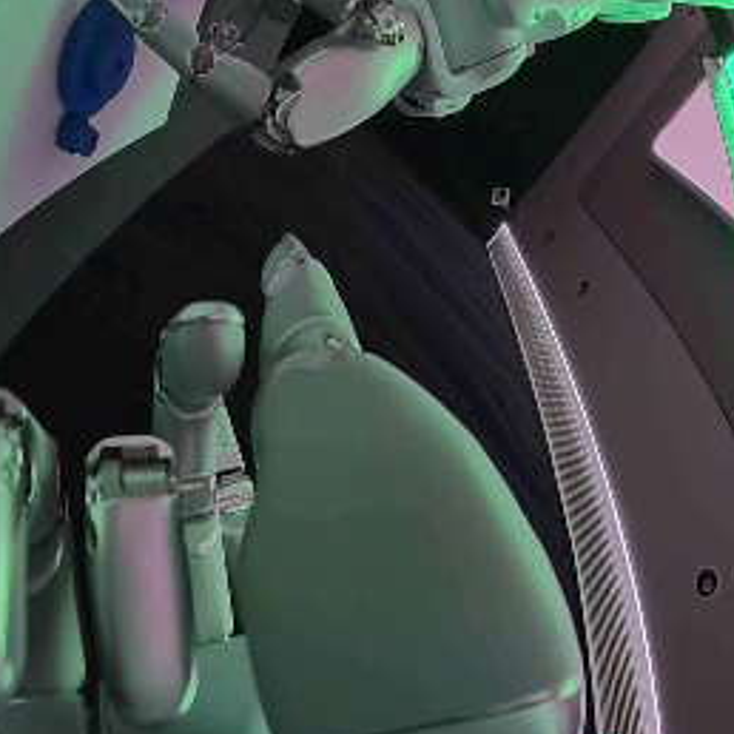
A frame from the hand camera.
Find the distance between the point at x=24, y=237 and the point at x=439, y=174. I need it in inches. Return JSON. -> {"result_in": 114.5}
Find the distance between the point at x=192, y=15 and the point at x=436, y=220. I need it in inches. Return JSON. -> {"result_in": 92.2}
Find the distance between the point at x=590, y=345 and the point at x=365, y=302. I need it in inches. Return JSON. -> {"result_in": 59.1}
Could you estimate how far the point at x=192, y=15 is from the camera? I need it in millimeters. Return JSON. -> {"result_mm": 250}
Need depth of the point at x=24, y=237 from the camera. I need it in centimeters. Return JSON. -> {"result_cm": 19.0}
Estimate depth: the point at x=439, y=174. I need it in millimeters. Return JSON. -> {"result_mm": 2772}
